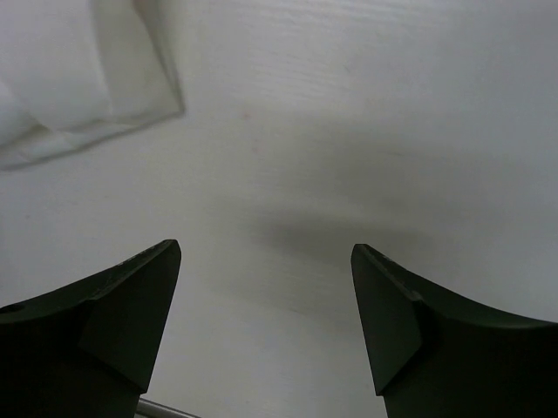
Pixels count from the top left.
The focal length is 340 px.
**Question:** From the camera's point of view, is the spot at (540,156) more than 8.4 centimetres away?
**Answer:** Yes

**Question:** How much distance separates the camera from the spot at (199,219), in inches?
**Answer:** Approx. 10.0 inches

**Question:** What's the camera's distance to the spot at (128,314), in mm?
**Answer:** Approx. 102 millimetres

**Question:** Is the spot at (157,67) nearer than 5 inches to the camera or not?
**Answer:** No

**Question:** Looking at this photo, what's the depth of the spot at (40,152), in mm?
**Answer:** Approx. 251 millimetres

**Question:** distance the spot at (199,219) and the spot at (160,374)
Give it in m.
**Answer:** Approx. 0.177 metres

